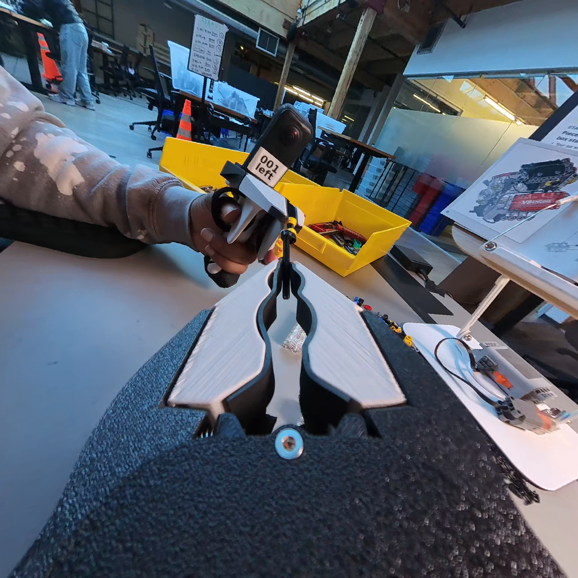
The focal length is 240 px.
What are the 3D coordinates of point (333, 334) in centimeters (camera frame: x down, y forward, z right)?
(1.6, 8.5, 1.6)

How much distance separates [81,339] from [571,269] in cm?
46.6

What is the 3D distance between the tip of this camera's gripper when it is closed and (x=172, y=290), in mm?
197

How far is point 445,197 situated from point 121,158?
4.775m

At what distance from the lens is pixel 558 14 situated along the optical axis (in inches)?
114.70

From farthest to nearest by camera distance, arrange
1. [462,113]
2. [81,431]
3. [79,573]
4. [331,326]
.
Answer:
1. [462,113]
2. [81,431]
3. [331,326]
4. [79,573]

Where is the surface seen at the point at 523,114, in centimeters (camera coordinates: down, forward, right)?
(-249.5, 346.2, 334.6)

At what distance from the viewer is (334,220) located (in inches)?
28.70

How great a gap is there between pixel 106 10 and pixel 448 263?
762.3 centimetres

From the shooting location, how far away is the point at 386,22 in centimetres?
423.2

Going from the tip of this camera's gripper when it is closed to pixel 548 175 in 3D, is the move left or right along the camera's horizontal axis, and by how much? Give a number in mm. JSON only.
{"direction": "right", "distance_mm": 308}

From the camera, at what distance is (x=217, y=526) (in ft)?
0.135

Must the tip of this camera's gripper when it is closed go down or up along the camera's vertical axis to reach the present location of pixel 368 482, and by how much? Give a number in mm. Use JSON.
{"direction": "down", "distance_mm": 51}

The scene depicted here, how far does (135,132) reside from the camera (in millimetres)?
3596

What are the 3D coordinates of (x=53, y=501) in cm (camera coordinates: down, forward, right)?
(11.6, 13.2, -12.8)

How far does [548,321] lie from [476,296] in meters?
1.434

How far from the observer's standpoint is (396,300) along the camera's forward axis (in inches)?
18.30

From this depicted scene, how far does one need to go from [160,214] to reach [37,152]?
128 mm

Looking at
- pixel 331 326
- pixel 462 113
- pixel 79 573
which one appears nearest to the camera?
pixel 79 573

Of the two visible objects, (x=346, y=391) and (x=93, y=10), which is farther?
(x=93, y=10)

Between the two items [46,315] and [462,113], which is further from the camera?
[462,113]

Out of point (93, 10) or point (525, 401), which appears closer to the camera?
point (525, 401)

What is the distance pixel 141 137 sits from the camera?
342.5 centimetres

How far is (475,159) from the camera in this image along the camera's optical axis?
3.734 meters

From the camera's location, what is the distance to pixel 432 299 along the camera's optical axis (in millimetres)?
528

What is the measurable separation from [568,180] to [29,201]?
23.92 inches

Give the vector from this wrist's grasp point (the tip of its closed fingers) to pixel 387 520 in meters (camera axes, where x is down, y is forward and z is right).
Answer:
(0.054, -0.111, 0.017)
